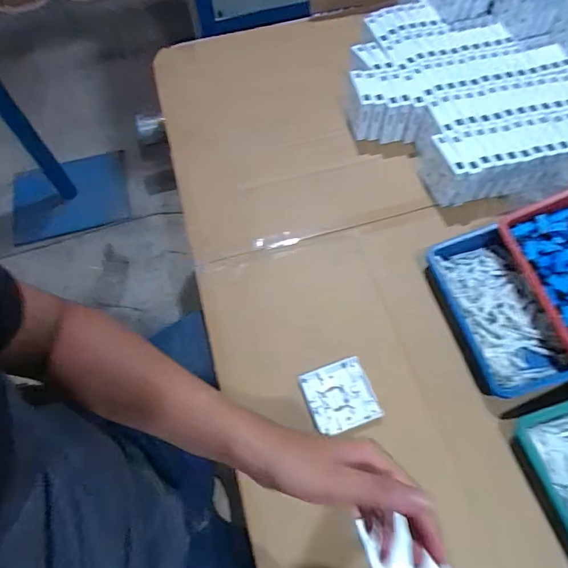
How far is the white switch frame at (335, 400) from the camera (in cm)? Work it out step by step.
Endpoints: (327, 364), (352, 429)
Real size ≈ 9.6 cm
Apparent size = √((352 − 327)² + (429 − 364)²) = 70 px
Focal length ≈ 410 px
Distance from the camera = focal length × real size / apparent size = 410 × 9.6 / 70 = 56.2 cm
